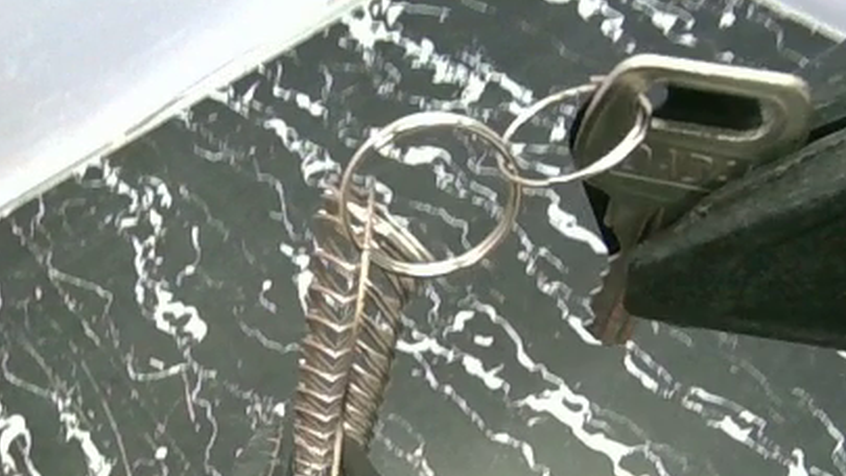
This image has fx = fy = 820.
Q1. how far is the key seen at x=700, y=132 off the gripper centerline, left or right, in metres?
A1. 0.047 to the right

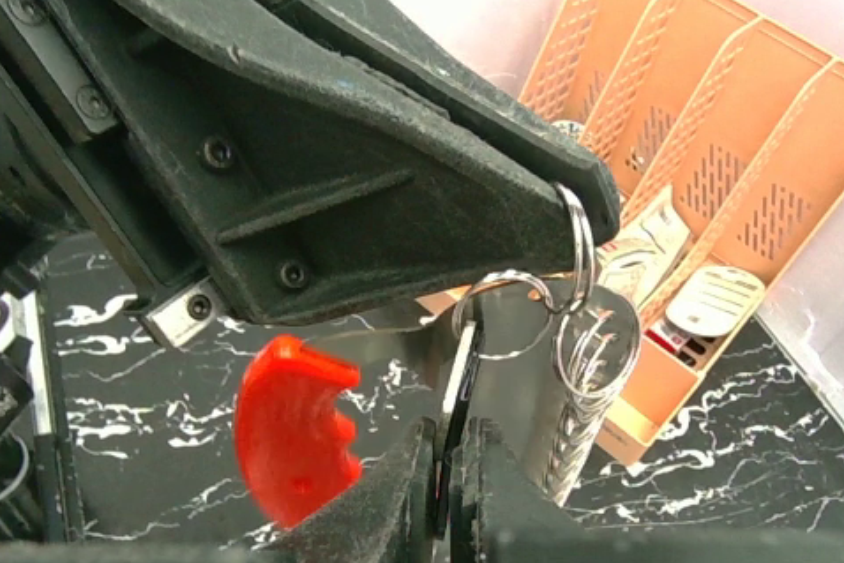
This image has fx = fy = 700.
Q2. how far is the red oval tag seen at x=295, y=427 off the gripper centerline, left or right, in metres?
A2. 0.035 to the left

